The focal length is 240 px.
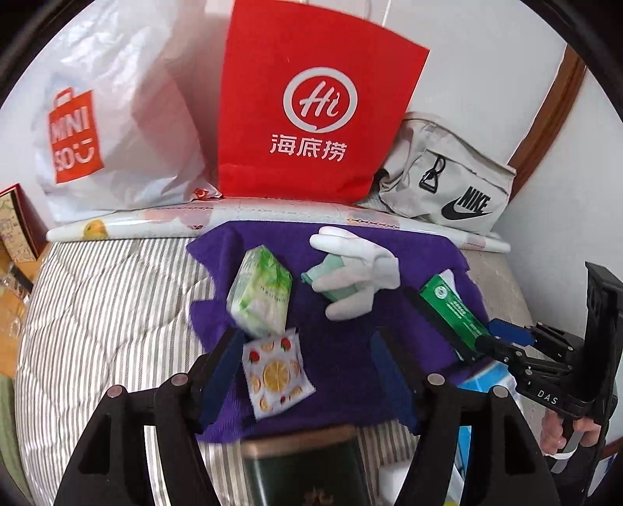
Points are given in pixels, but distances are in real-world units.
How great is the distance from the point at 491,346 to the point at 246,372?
215 mm

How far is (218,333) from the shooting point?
6.91 inches

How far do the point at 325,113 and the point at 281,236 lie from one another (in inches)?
6.10

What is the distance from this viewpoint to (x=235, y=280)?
0.639ft

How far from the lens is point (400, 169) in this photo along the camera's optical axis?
0.333 m

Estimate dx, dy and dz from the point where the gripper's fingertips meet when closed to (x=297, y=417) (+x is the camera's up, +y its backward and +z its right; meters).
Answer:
(-0.086, -0.039, -0.008)

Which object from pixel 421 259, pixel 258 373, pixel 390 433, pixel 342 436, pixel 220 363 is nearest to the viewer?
pixel 220 363

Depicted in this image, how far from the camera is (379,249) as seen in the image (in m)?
0.256

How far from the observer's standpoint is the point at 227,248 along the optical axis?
22.3cm

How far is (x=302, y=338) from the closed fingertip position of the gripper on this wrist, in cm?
9.6

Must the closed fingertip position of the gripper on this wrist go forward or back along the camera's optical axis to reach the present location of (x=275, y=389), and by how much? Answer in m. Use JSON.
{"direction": "forward", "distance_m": 0.041}

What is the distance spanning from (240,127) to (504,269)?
59.4 centimetres

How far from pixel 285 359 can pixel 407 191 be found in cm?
30.7

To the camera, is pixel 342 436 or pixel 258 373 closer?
pixel 342 436

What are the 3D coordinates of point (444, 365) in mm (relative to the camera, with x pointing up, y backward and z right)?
(-116, -237, 165)

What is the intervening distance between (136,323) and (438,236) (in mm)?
414

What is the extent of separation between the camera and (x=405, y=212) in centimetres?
36.1

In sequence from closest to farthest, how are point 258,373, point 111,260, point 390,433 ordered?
point 258,373 < point 390,433 < point 111,260

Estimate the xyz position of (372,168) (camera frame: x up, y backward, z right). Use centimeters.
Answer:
(14.5, -31.3, 9.2)

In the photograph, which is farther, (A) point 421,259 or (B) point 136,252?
(A) point 421,259

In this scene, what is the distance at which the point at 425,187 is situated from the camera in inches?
12.91

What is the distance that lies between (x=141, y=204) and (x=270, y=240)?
16.3 cm

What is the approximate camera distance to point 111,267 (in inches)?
8.33

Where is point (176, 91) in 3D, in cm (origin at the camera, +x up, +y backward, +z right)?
(19.3, -17.6, -14.3)

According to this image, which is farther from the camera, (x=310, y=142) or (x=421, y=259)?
(x=421, y=259)

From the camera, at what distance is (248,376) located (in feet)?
0.523

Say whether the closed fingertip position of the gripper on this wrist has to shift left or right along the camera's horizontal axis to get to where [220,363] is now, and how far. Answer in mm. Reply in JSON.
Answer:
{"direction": "left", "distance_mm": 34}
